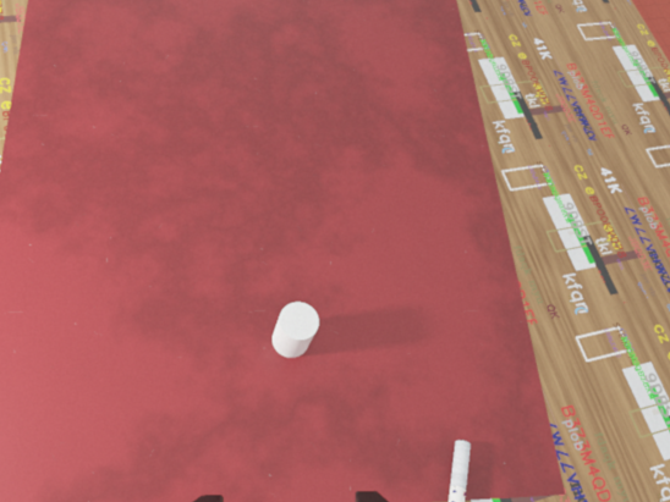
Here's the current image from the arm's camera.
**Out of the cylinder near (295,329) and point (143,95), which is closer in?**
The cylinder near (295,329)

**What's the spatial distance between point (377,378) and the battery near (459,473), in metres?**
0.09 metres

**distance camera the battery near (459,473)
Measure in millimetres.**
441 millimetres

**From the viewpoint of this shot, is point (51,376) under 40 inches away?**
Yes

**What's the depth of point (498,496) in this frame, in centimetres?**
45 centimetres

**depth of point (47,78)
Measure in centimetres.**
53 centimetres

